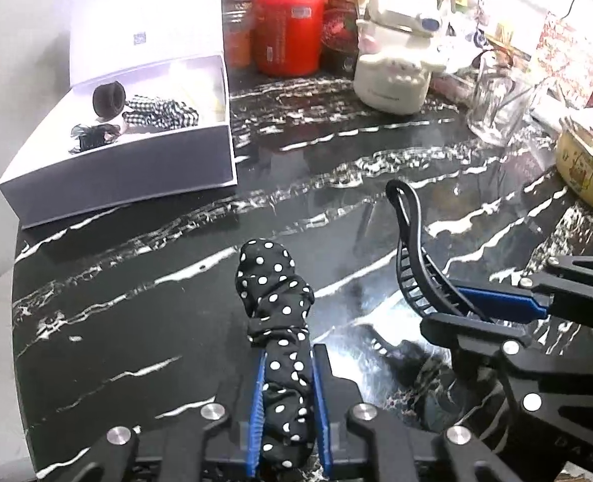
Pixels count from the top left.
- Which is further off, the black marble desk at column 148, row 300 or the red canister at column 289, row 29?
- the red canister
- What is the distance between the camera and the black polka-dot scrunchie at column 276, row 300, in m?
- about 0.118 metres
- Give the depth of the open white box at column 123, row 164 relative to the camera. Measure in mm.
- about 208 millimetres
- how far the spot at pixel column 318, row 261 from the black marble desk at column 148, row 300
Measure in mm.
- about 115 millimetres
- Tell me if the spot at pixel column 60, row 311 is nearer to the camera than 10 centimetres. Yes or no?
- no
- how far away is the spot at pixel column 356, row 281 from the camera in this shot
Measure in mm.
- about 198 millimetres
